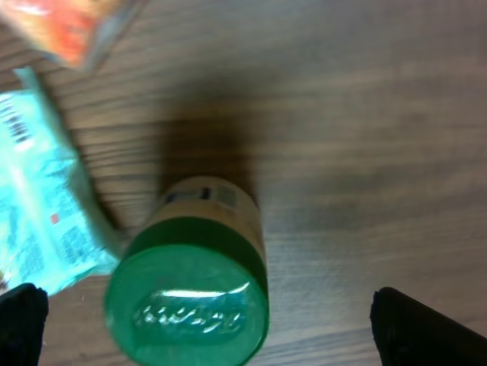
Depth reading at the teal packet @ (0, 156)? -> Maybe 0.180 m.
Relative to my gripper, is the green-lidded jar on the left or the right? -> Left, no doubt.
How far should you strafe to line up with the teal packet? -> 0.119 m to the left, approximately.
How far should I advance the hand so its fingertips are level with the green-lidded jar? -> The green-lidded jar is 0.020 m ahead.
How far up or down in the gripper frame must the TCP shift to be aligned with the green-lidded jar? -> Target offset 0.028 m down.
